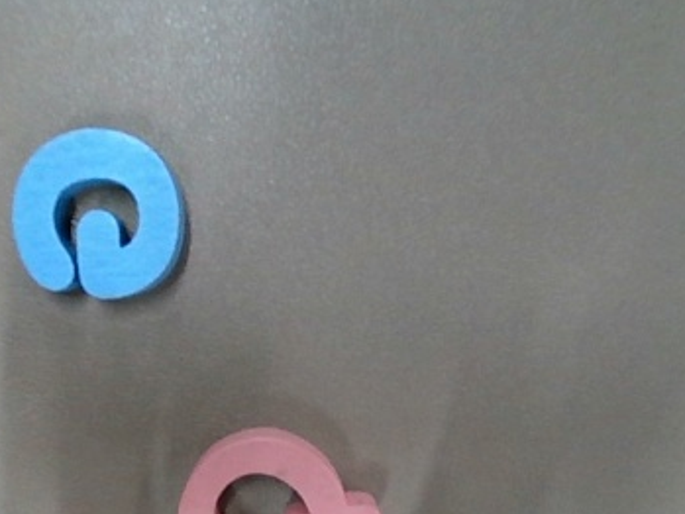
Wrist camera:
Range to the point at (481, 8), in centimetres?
Looks like 15.0 centimetres.
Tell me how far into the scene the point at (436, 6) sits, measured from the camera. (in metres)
It's about 0.150 metres away.
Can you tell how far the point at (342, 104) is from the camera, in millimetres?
It's 149 millimetres away.
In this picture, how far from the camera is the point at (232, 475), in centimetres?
About 14.1 centimetres from the camera.
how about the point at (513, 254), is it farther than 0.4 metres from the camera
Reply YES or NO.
NO
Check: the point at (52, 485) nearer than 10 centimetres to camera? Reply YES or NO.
NO
